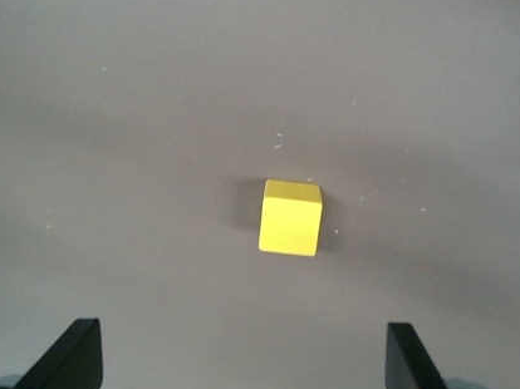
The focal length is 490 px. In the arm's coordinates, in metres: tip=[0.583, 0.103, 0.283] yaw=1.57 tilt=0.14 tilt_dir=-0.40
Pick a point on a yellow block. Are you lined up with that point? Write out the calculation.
Yellow block: at (293, 205)
Going straight down, the gripper lands at: (282, 146)
Offset right in the image ~ 0.010 m
Offset up in the image ~ -0.039 m
Image right, in the arm's axes = (cos(yaw), sin(yaw)) = (cos(1.57), sin(1.57)) = (0.001, 1.000)
Image up, in the arm's axes = (-sin(yaw), cos(yaw)) = (-1.000, 0.001)
Move = offset right * image right + offset up * image up = 0.010 * (0.001, 1.000) + (-0.039) * (-1.000, 0.001) = (0.039, 0.010) m
New position = tip + move = (0.583, 0.103) + (0.039, 0.010) = (0.622, 0.113) m
Length of the move = sqrt(0.039**2 + 0.010**2) = 0.040 m
Lined up (within 0.02 m)? 0.040 >= 0.02, so no
